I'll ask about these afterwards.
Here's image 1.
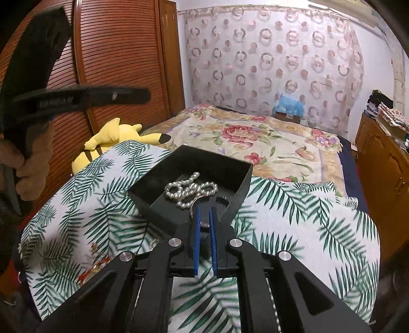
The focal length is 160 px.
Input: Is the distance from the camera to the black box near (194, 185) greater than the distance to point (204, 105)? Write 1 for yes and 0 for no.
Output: 0
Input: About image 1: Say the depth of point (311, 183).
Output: 22.8 inches
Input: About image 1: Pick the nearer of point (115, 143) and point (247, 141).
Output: point (115, 143)
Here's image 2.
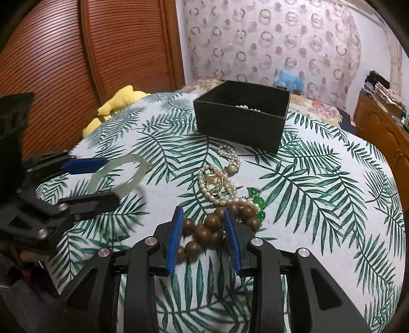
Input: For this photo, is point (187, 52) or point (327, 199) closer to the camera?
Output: point (327, 199)
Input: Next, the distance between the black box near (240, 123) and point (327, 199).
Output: 5.8 inches
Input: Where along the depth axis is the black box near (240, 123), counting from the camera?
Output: 7.7 inches
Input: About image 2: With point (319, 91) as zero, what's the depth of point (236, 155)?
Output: -45.0 inches
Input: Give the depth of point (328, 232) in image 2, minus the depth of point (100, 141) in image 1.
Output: -19.5 inches
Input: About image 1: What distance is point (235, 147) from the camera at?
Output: 35.1 inches
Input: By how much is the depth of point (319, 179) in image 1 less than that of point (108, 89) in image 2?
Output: 5.0 inches
